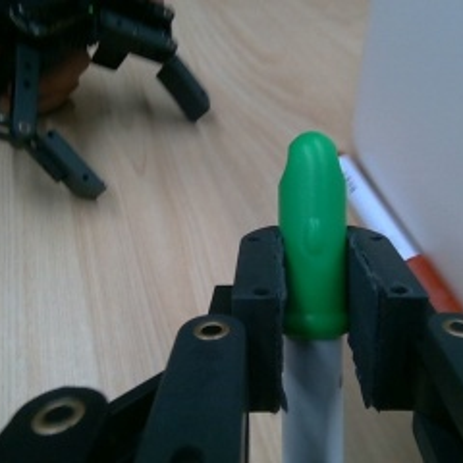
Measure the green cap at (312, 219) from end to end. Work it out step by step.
Actual span ~ 5.1 cm
Edge pixels: (312, 132), (312, 338)
Span in pixels = 338 - 132 = 206 px
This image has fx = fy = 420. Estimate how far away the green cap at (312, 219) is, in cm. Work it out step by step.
Distance = focal length * actual span / span in pixels = 420 * 5.1 / 206 = 10.4 cm
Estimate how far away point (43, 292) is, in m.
0.197
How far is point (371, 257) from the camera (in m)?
0.089
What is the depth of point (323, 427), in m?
0.097
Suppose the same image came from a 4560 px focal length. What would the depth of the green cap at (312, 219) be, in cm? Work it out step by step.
Distance = focal length * actual span / span in pixels = 4560 * 5.1 / 206 = 112.9 cm
